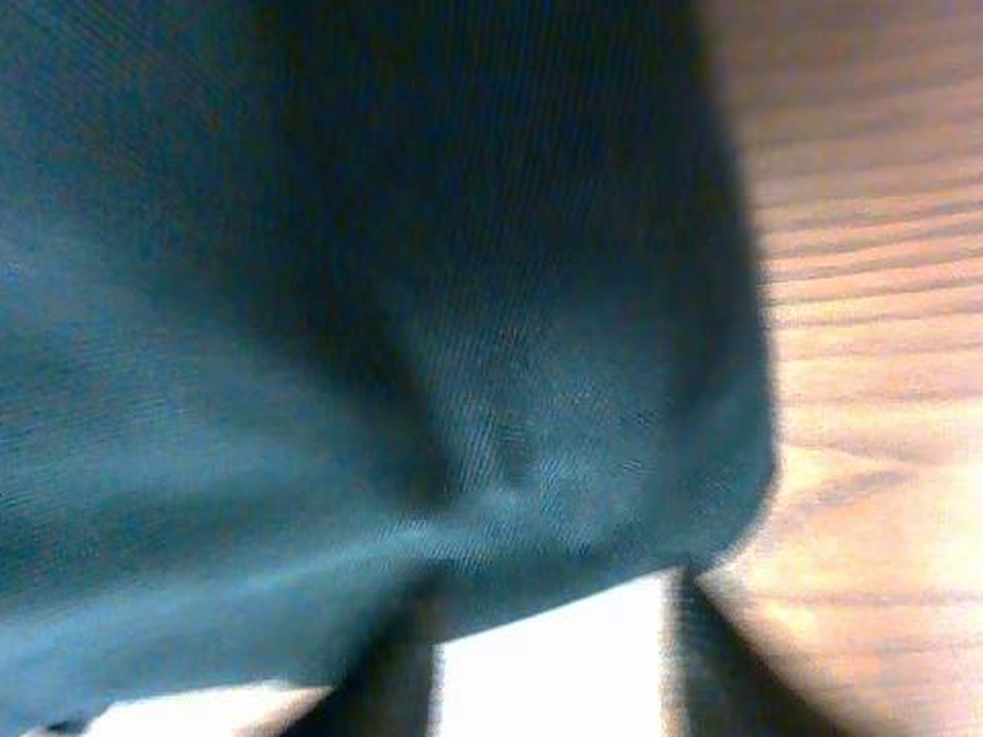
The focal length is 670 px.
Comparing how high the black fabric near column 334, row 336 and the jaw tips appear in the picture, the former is higher.
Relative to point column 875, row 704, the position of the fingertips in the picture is higher.
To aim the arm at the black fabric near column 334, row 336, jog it 4.0 cm left and 2.5 cm up.
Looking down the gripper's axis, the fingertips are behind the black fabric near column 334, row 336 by 4.1 cm.
